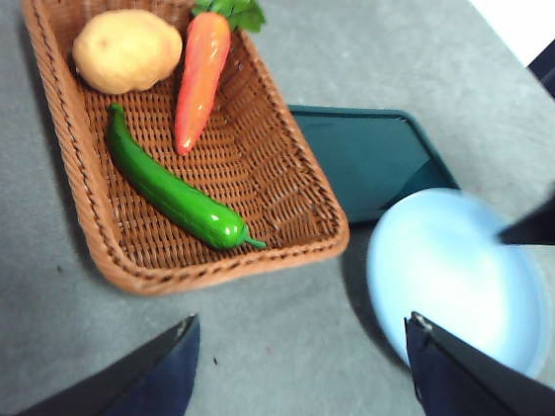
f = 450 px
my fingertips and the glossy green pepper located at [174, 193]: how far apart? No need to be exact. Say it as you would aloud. Nine inches.
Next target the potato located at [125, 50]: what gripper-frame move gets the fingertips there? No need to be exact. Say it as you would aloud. Left: six inches, then up: three inches, then forward: eleven inches.
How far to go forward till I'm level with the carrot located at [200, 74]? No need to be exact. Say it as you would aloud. Twelve inches.
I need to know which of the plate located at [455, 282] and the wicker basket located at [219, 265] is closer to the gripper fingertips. The wicker basket.
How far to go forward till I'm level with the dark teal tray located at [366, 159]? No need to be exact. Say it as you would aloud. Seventeen inches.
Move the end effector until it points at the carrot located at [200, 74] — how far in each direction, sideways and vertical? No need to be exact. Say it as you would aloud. Left: four inches, then up: three inches.
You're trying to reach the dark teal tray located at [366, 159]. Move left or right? Right.
